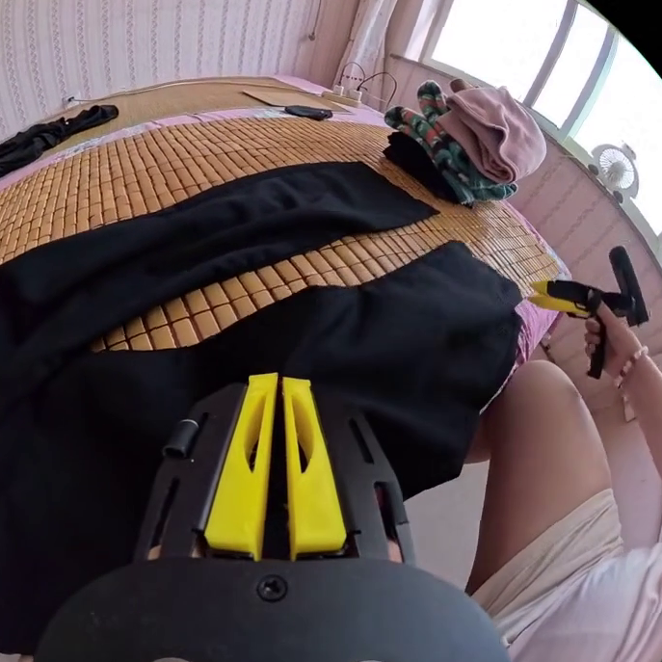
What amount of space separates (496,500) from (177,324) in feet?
1.633

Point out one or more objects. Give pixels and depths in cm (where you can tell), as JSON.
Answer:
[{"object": "dark garment", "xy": [10, 159]}, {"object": "bamboo mat", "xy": [135, 169], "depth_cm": 46.2}, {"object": "black long pants", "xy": [222, 231], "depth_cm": 34.7}]

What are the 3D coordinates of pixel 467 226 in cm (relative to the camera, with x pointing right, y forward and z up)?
(37.2, 67.5, 28.5)

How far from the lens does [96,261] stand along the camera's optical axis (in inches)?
10.00

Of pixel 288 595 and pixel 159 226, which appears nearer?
pixel 288 595

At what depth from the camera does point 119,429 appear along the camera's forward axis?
179 millimetres

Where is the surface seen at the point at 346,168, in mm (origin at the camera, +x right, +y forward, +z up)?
(51, 636, 412)

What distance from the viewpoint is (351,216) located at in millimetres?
448

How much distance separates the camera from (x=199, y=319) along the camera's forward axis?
30.0 centimetres

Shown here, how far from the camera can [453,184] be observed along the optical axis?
687 mm

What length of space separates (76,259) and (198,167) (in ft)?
1.239

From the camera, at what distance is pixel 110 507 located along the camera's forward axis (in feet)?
0.480

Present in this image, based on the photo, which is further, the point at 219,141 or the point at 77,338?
the point at 219,141

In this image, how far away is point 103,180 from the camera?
42.0 cm

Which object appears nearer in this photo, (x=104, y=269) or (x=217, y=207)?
(x=104, y=269)

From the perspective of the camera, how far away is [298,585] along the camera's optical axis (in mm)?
39

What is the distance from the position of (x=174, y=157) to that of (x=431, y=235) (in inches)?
24.00

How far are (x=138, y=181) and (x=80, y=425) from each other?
1.695 feet
